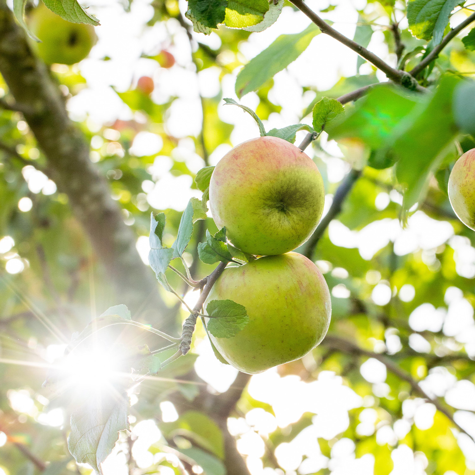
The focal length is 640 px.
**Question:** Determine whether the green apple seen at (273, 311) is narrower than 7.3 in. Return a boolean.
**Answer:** true

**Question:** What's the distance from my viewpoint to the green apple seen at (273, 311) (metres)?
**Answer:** That's 0.367 m.

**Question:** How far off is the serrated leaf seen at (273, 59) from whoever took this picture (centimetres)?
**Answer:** Somewhere near 50.6 cm.

